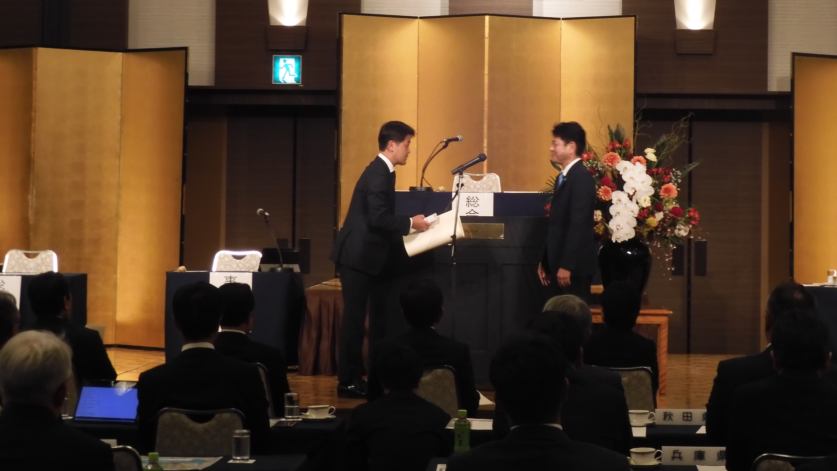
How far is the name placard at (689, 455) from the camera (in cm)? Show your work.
Endpoints: (661, 455), (726, 456)
Actual span ≈ 23.0 cm
Apparent span = √((726 - 661)² + (456 - 455)²) = 65 px
Focal length ≈ 2050 px
Depth = focal length × actual span / apparent span = 2050 × 23.0 / 65 = 725.4 cm
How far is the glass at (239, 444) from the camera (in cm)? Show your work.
Endpoints: (241, 429), (241, 463)
Actual span ≈ 12.6 cm
Apparent span = 463 - 429 = 34 px
Depth = focal length × actual span / apparent span = 2050 × 12.6 / 34 = 759.7 cm
